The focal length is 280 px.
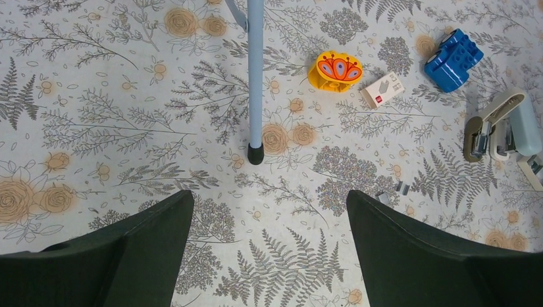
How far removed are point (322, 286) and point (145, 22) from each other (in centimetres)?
38.4

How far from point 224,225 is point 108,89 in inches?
7.94

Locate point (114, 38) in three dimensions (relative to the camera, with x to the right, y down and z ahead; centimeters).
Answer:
(-18.2, -13.3, 32.9)

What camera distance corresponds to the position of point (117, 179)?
0.308 m

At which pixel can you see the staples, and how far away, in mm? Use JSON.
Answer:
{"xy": [402, 187], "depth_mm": 385}

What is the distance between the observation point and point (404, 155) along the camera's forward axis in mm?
393

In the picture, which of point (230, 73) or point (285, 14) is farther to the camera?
point (285, 14)

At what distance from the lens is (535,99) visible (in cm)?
46.8

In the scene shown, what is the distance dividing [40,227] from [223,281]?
0.639 ft

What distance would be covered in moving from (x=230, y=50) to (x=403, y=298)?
33.8 cm

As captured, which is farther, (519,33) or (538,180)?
(519,33)

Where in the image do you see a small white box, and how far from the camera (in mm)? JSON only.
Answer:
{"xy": [383, 90], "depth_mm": 381}

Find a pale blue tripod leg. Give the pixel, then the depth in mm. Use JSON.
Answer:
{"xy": [255, 75], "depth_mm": 260}

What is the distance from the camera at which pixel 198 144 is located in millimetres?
332

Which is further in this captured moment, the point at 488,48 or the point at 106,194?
the point at 488,48

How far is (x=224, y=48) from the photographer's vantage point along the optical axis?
35.7 centimetres

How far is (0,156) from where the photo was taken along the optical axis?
0.941ft

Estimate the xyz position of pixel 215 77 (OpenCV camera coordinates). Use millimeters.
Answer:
(-69, -93, 349)

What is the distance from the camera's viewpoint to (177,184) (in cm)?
32.1

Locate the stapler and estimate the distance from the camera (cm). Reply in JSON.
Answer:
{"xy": [515, 127], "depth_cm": 39.5}

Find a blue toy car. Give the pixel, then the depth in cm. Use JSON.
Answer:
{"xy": [454, 60], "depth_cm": 38.9}

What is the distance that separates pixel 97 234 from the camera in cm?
8.4
